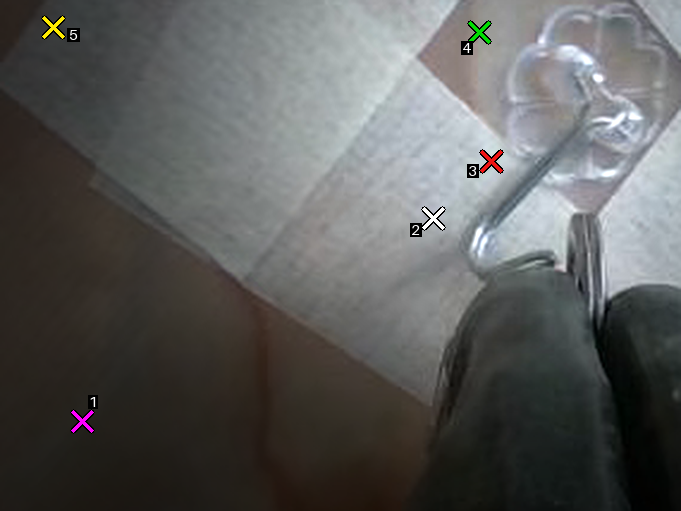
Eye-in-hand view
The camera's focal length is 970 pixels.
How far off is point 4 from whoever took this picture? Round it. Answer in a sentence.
Relative to the camera, point 4 sits at a depth of 0.11m.

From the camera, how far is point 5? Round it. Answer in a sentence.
Along the camera's viewing axis, point 5 is 0.10m out.

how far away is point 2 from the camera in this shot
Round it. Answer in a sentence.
From the viewpoint of this photo, point 2 is 0.12m away.

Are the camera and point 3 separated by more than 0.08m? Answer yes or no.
Yes

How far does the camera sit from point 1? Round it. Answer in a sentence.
Looking through the camera, point 1 is about 0.12m away.

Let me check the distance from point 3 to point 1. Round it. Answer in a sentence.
The distance separating point 3 and point 1 is roughly 0.06m.

